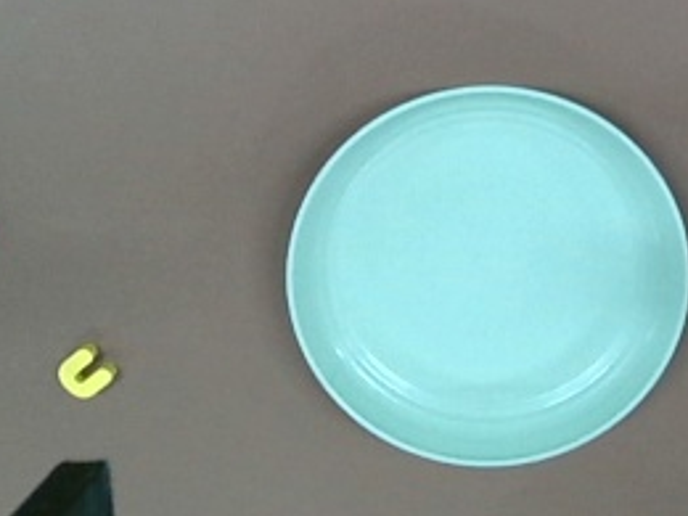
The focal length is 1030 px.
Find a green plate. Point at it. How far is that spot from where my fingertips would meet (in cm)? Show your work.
Where the fingertips would meet: pixel (423, 490), depth ≈ 16.4 cm
Green plate: pixel (490, 271), depth ≈ 52.2 cm
Forward = object depth - fingertip depth = 52.2 - 16.4 = 35.8 cm
Right of the fingertips ≈ 1.1 cm
Down from the fingertips ≈ 1.8 cm
Straight-line distance = √(forward² + right² + down²) = √(35.8² + 1.1² + 1.8²) = 35.9 cm
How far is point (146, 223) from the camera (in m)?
0.521
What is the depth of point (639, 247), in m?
0.515
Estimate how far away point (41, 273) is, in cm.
52.6
